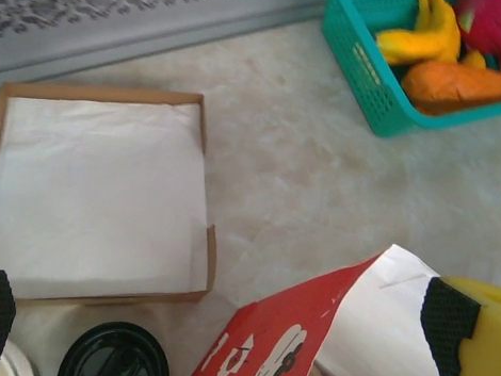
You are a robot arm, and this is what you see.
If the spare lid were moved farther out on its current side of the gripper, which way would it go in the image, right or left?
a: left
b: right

a

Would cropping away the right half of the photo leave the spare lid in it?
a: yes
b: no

a

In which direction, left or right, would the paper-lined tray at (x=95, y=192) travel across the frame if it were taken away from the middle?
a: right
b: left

b

